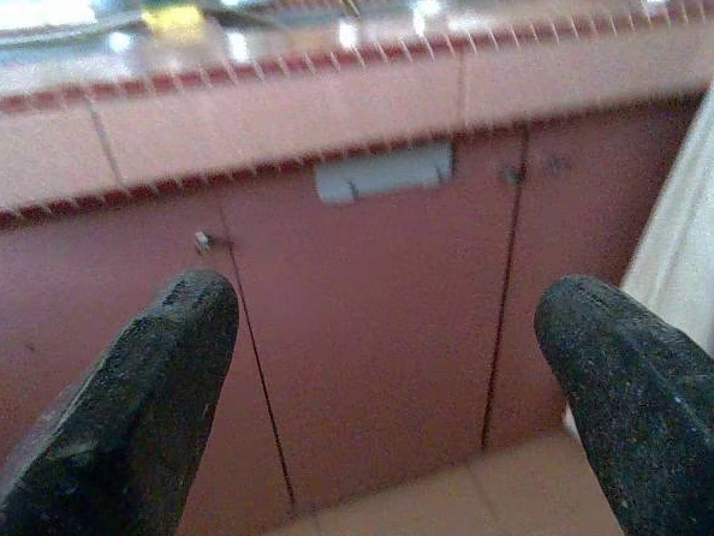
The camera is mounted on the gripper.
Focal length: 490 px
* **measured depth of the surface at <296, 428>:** 0.692 metres
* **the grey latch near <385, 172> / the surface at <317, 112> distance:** 0.122 metres
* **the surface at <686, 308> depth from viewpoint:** 0.561 metres
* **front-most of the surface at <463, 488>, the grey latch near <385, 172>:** the grey latch near <385, 172>
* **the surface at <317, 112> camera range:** 0.376 metres
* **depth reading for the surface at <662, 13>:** 0.425 metres
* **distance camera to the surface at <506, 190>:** 0.543 metres
